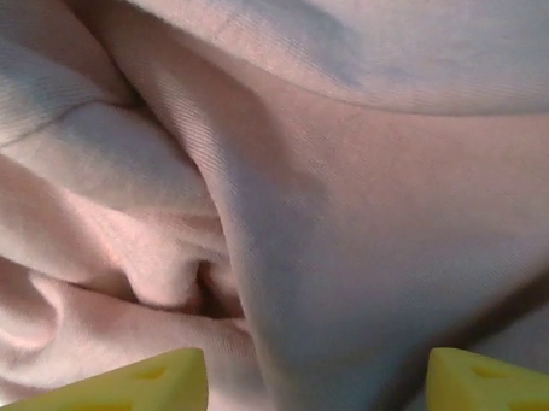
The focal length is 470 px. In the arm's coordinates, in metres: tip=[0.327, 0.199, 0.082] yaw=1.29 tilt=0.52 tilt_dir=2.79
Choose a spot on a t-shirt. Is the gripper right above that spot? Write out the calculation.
T-shirt: pixel (404, 178)
Going straight down, the gripper lands at: (314, 358)
Offset right in the image ≈ 0.021 m
Offset up in the image ≈ 0.039 m
Image right, in the arm's axes = (cos(yaw), sin(yaw)) = (cos(1.29), sin(1.29)) = (0.277, 0.961)
Image up, in the arm's axes = (-sin(yaw), cos(yaw)) = (-0.961, 0.277)
Move = offset right · image right + offset up · image up = 0.021 · (0.277, 0.961) + 0.039 · (-0.961, 0.277) = (-0.032, 0.031) m
Goal = tip + move = (0.327, 0.199) + (-0.032, 0.031) = (0.295, 0.230) m
Length of the move = √((-0.032)² + 0.031²) = 0.045 m
Lined up (within 0.02 m)? 0.045 ≥ 0.02, so no
